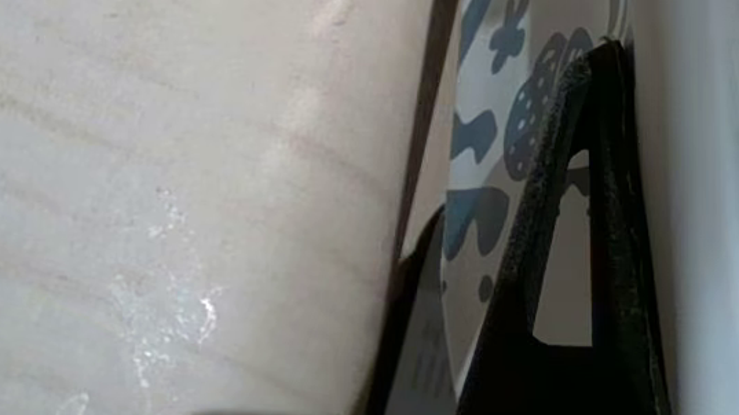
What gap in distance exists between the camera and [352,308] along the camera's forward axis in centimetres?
22.4

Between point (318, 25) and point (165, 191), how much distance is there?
56 millimetres

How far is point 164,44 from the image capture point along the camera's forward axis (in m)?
0.224

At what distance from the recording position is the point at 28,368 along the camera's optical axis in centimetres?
20.4

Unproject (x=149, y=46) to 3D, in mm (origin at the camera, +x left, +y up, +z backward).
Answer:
(51, 39, -224)

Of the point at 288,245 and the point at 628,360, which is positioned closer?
the point at 628,360

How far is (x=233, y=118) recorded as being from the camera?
0.223 m

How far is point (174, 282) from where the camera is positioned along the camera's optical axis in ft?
0.695

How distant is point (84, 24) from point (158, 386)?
0.086 meters

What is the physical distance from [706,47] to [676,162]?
0.011 m

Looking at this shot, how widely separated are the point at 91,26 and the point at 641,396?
18.3 cm

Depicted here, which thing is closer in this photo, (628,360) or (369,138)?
(628,360)

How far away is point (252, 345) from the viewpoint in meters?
0.212

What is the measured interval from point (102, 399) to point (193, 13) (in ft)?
0.297

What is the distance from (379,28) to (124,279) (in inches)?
3.42

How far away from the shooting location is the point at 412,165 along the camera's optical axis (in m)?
0.240

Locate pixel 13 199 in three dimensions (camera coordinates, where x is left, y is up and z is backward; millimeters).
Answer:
(75, 3, -211)

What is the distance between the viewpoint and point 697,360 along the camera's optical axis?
68 mm

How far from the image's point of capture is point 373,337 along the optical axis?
0.230 metres

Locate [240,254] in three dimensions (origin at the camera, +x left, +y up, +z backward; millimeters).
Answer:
(28, -10, -216)
